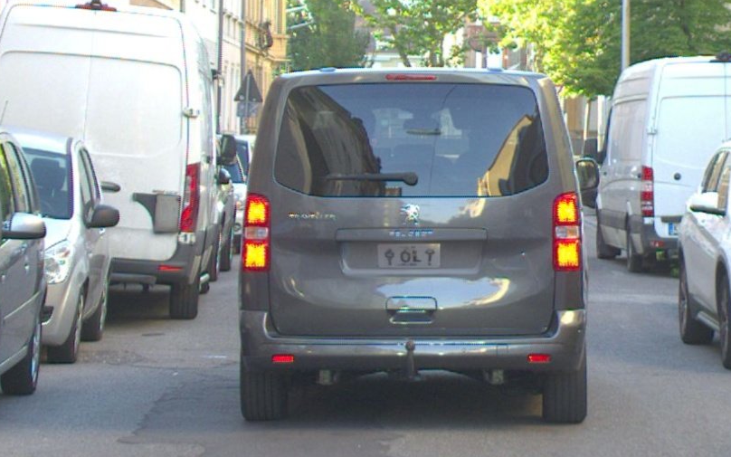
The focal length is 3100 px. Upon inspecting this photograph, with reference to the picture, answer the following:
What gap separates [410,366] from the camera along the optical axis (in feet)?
50.8

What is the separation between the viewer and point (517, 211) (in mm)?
15590

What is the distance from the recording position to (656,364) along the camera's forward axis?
2181 centimetres

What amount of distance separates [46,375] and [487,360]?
391 cm

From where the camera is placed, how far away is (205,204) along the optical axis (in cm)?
2530

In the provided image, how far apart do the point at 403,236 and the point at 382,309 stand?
38 centimetres

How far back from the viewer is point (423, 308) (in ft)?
51.2

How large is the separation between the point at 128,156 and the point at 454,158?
32.4ft

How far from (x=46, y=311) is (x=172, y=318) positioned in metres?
9.69

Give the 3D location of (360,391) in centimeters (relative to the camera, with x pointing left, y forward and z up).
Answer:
(2, 1616, -84)

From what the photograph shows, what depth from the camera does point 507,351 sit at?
15.6 meters

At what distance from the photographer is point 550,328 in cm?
1558

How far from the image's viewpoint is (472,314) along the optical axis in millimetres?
15580

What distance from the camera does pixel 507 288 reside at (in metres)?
15.6

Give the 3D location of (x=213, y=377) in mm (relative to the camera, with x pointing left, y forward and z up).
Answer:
(1011, 20647, -983)

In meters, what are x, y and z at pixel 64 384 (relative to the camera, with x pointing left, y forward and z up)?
(1.90, 19.66, -0.97)
